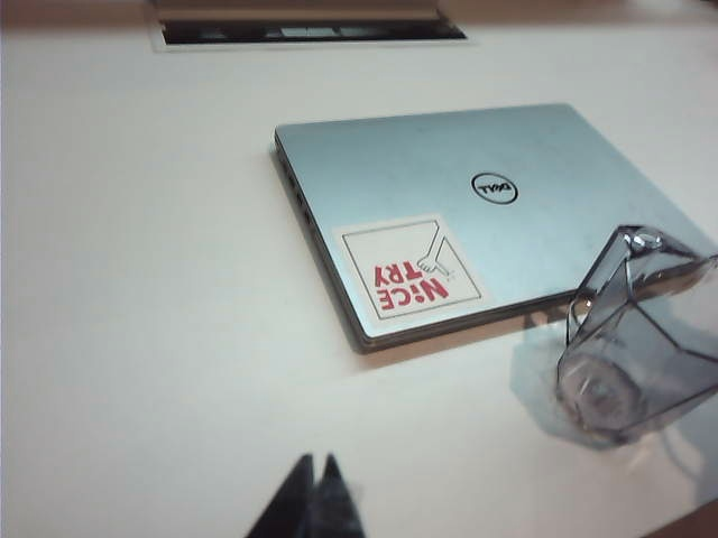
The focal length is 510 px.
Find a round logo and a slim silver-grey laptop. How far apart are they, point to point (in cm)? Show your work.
Round logo: pixel (497, 189), depth ≈ 43.0 cm
Slim silver-grey laptop: pixel (452, 221), depth ≈ 39.4 cm
Gap in the image plane ≈ 5.3 cm
Depth gap = 43.0 - 39.4 = 3.6 cm
Total distance = √(gap in the image plane² + depth gap²) = √(5.3² + 3.6²) = 6.4 cm
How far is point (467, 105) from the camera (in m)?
0.556
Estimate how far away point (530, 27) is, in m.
0.730
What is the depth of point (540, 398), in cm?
32.5
